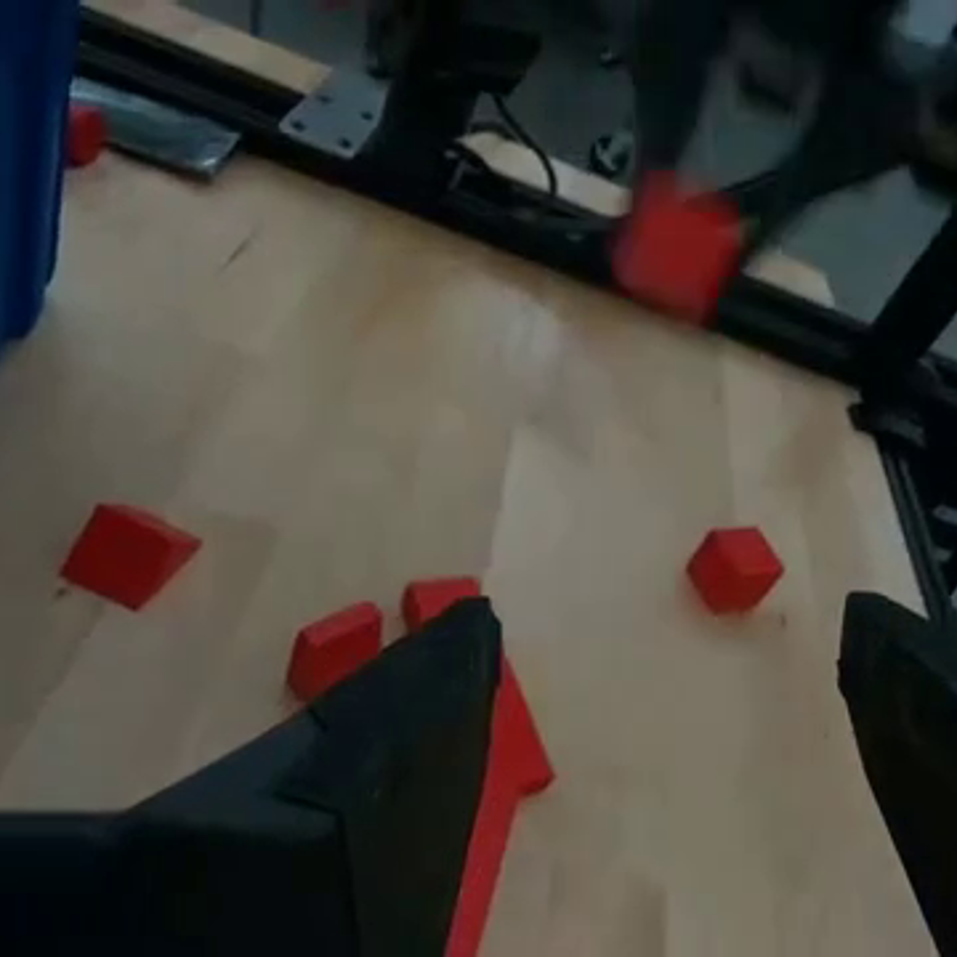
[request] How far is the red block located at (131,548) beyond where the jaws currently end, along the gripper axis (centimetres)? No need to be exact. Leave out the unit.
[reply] 18
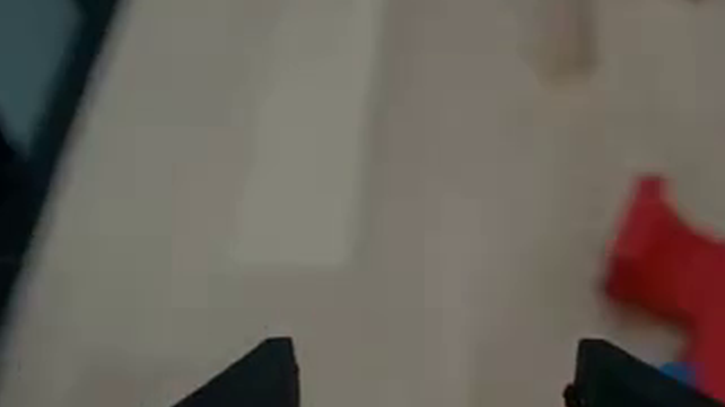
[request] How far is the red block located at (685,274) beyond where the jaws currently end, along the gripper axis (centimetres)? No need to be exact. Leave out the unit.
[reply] 10
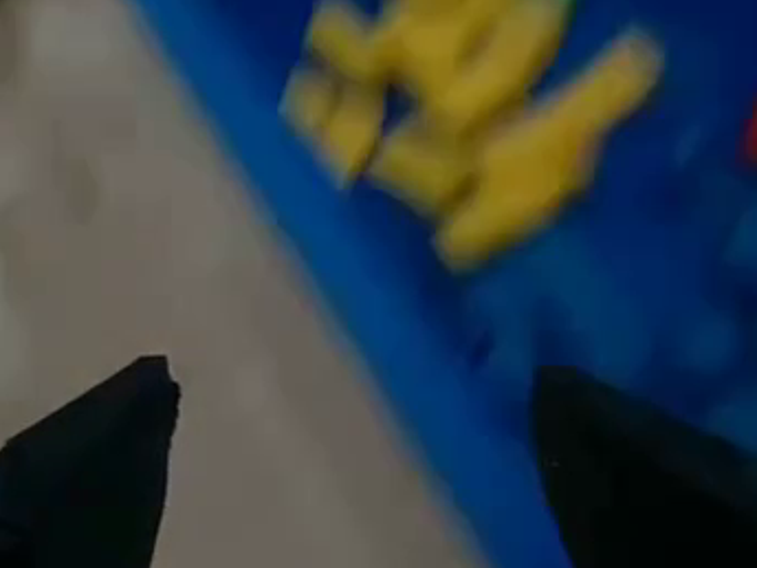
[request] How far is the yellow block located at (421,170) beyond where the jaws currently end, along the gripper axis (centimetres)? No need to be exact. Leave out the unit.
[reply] 31
